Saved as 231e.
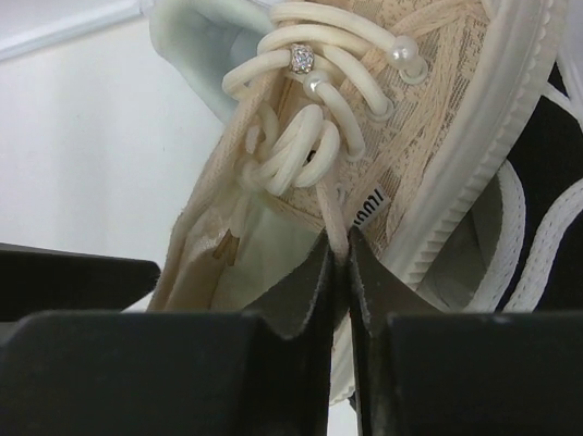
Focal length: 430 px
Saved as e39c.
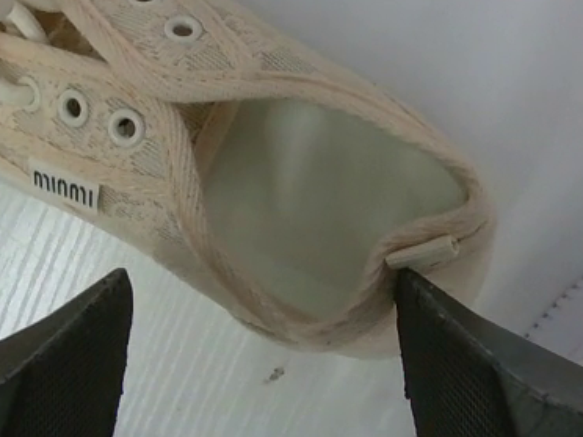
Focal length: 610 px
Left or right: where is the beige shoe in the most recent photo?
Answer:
Left
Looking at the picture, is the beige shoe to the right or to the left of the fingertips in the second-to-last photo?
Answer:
Right
